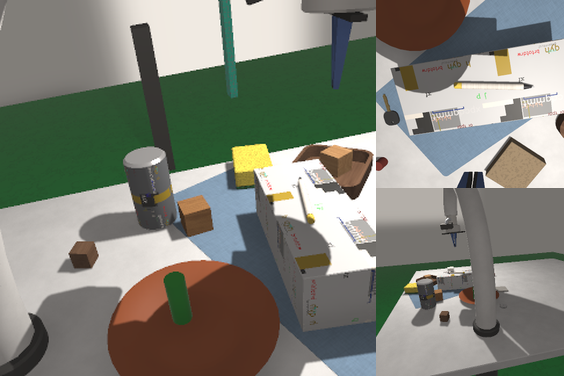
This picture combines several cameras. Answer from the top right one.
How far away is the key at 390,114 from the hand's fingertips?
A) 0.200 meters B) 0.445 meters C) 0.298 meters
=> C
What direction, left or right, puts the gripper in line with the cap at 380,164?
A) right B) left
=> B
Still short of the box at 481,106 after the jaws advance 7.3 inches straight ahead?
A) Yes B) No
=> B
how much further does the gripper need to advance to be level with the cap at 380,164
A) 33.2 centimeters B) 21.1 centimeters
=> B
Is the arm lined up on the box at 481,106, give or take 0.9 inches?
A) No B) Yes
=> B
